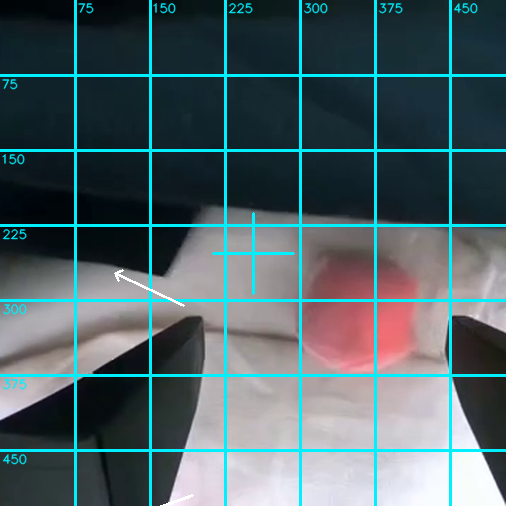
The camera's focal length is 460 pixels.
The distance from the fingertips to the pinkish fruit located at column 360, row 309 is 0.3 inches.
